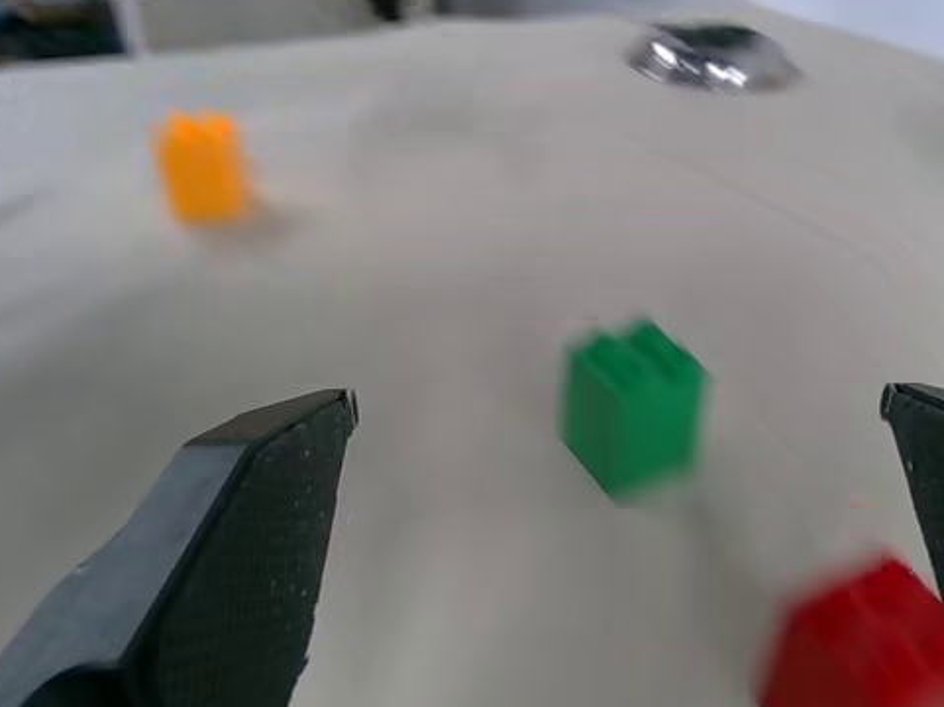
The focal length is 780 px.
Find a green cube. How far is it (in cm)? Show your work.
Pixel: (634, 385)
Edge pixels: (622, 493), (642, 323)
Span in the image = sqrt((642 - 622)^2 + (493 - 323)^2) = 171 px
Real span: about 5.2 cm
Distance = focal length * real span / span in the image = 780 * 5.2 / 171 = 23.7 cm
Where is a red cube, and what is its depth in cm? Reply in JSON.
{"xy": [866, 684], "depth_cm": 14.7}
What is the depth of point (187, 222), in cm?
38.2
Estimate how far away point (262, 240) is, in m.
0.369
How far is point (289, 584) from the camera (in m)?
0.079
